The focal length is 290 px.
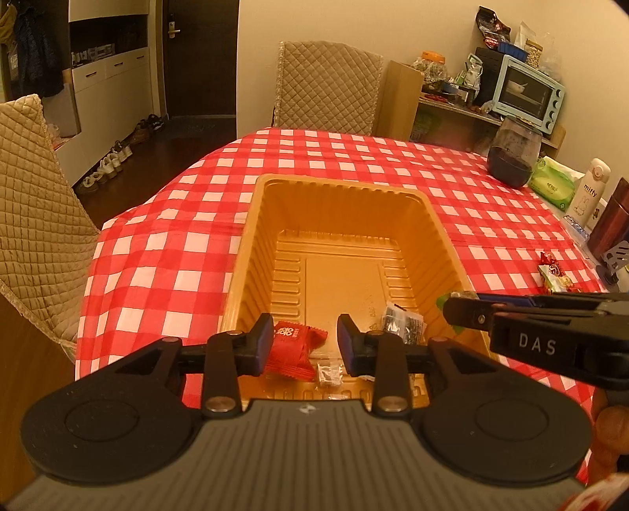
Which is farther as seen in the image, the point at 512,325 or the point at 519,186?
the point at 519,186

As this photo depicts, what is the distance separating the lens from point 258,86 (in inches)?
50.37

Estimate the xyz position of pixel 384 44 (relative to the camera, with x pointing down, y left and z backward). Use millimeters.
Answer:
(-980, -378, -1123)

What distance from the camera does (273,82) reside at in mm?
1265

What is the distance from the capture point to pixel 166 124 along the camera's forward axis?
2704 millimetres

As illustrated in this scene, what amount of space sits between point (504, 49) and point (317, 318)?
56.45 inches

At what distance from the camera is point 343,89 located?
109.8 cm

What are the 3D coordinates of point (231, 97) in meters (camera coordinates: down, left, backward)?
(-1.568, 0.776, -2.692)

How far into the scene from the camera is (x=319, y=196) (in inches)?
13.98

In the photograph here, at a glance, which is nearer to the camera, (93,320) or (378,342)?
(378,342)

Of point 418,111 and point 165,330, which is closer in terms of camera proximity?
point 165,330

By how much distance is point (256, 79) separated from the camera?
1.256 m

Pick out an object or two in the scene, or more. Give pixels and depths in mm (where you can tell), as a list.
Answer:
- small clear-wrapped snack (328, 372)
- red packet (295, 344): 227 mm
- yellow plastic tray (338, 185): 348 mm
- dark clear packet (401, 324)
- dark jar (511, 157): 545 mm

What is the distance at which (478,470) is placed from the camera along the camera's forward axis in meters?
0.034

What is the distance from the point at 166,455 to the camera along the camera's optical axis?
4.0 cm

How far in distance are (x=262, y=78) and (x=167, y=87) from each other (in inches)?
82.28

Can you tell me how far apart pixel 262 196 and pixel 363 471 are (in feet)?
0.977

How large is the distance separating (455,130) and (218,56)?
2.367 metres
